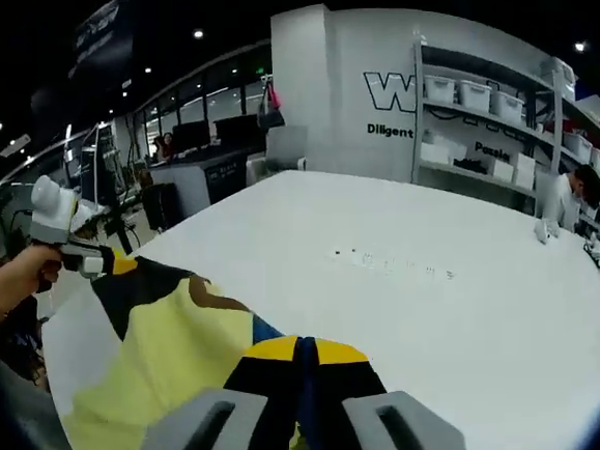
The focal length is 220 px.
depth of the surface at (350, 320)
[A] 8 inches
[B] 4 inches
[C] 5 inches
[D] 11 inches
D
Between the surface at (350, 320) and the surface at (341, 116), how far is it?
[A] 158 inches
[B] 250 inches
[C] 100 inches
C
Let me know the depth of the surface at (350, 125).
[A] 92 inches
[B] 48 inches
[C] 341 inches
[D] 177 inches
A
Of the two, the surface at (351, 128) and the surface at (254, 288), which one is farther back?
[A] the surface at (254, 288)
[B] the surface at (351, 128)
B
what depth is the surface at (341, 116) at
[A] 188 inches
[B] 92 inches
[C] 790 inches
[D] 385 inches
B
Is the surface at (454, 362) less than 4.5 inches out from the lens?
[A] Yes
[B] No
B
